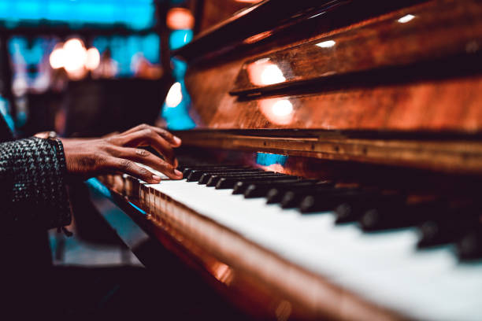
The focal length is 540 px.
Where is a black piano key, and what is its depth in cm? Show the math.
Pixel: (400, 215)
Edges: (358, 222), (447, 208)
Apparent size = √((447 − 358)² + (222 − 208)²) = 90 px
True size ≈ 7.5 cm
Depth = focal length × true size ÷ apparent size = 540 × 7.5 ÷ 90 = 45.0 cm
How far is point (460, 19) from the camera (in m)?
0.516
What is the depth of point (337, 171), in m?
0.599
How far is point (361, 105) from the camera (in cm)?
58.6
